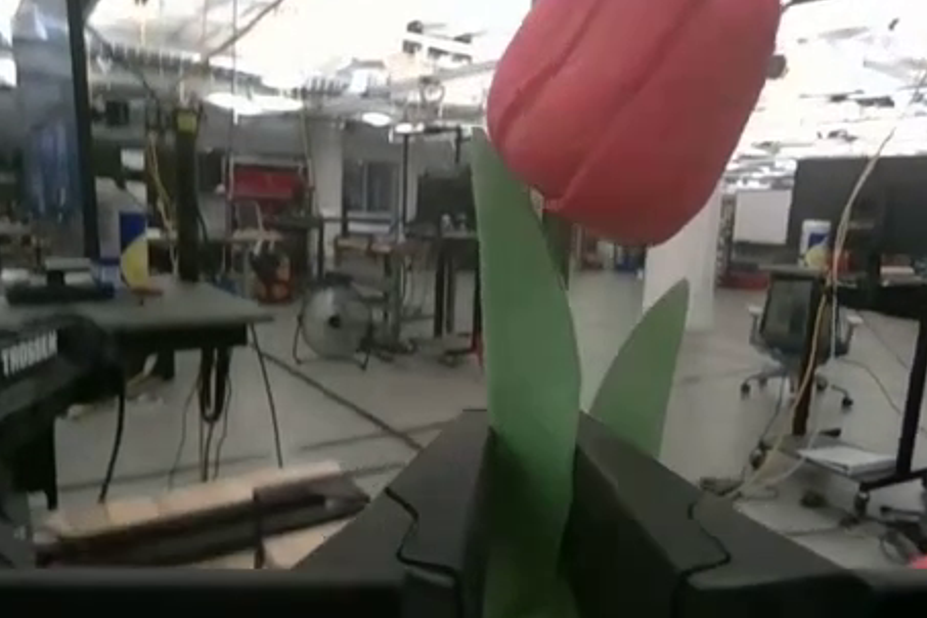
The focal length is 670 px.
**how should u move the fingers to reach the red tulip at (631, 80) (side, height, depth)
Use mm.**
12 mm to the right, 54 mm up and 4 mm back

